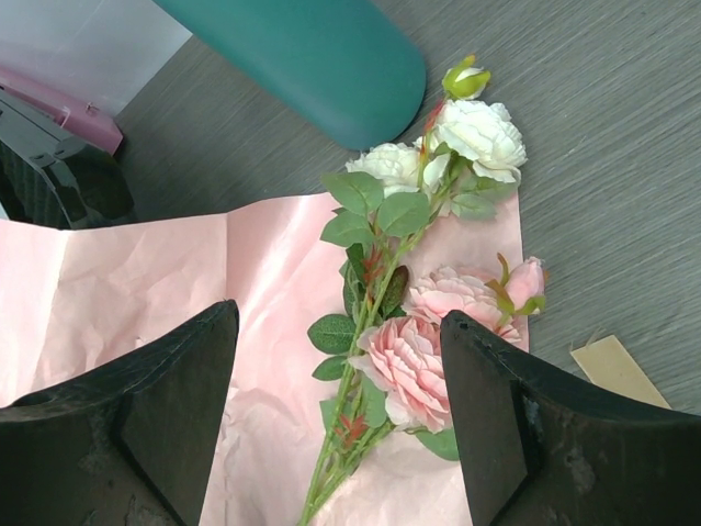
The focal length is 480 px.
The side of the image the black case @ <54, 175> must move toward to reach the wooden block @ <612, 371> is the right.
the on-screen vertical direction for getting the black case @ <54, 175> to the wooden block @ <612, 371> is down
